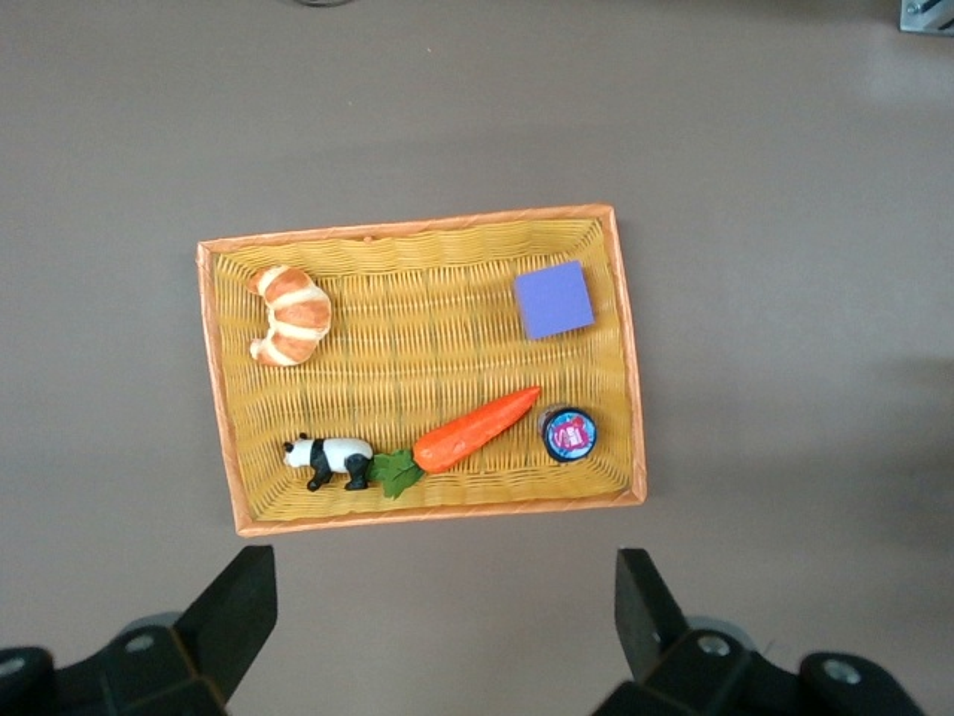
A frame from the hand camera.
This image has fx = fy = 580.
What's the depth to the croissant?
Roughly 55.0 centimetres
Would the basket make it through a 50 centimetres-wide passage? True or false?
True
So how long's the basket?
Roughly 39.7 centimetres
